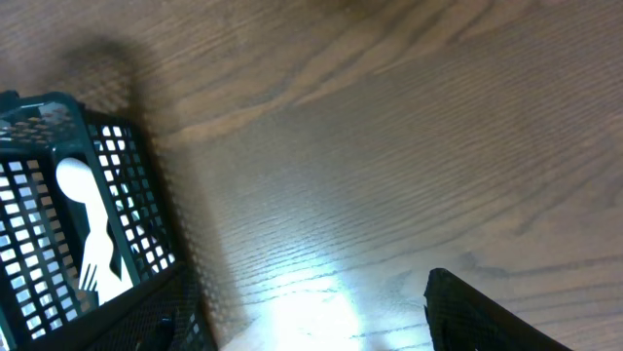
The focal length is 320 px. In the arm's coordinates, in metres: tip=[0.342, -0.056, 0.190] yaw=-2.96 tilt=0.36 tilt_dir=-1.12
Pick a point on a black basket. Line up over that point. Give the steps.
Black basket: at (53, 131)
Where the gripper would land: (331, 192)
Gap right in the image ≈ -0.245 m
Gap up in the image ≈ 0.055 m
Image right, in the arm's axes = (cos(yaw), sin(yaw)) = (cos(-2.96), sin(-2.96)) = (-0.984, -0.181)
Image up, in the arm's axes = (-sin(yaw), cos(yaw)) = (0.181, -0.984)
Move = gap right × image right + gap up × image up = -0.245 × (-0.984, -0.181) + 0.055 × (0.181, -0.984) = (0.251, -0.010) m
Target = tip + move = (0.342, -0.056) + (0.251, -0.010) = (0.593, -0.066) m
Length of the move = √(0.251² + (-0.010)²) = 0.251 m
Lined up before the move (within 0.02 m)? 0.251 ≥ 0.02, so no
